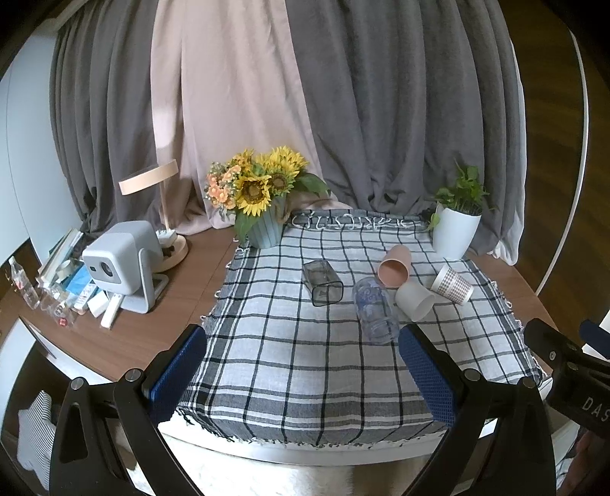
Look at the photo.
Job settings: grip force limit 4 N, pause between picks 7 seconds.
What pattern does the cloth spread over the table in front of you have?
It has a checked pattern of dark lines on a pale background.
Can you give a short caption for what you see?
Several cups lie on a checked cloth in front of a robot gripper, with sunflowers and a potted plant near the curtains.
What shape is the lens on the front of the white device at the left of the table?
The lens is round.
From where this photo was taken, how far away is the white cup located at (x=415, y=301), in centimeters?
40.3 cm
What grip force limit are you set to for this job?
4 N
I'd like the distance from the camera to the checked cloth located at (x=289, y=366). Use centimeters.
36.5 cm
